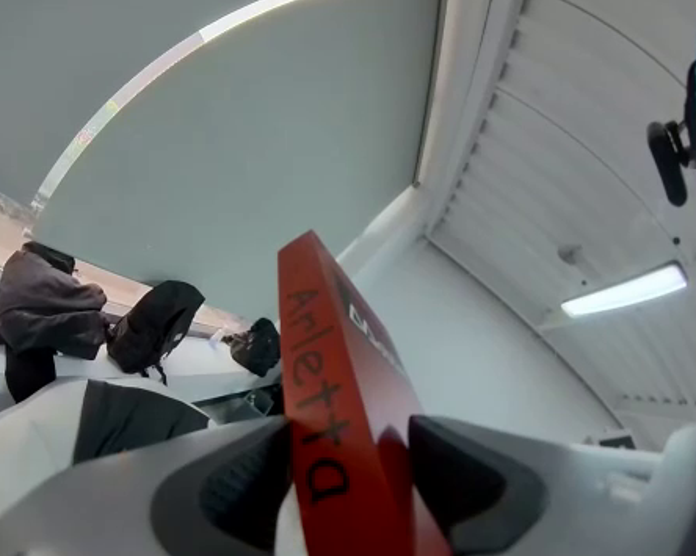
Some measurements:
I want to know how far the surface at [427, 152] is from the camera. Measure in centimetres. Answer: 186.6 centimetres
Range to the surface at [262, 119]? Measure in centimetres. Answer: 75.5 centimetres
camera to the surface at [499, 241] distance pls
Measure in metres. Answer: 2.454 metres
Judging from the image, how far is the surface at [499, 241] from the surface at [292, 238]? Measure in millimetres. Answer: 2332 millimetres
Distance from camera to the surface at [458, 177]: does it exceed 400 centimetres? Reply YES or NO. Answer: NO
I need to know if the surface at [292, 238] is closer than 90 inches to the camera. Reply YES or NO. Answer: YES
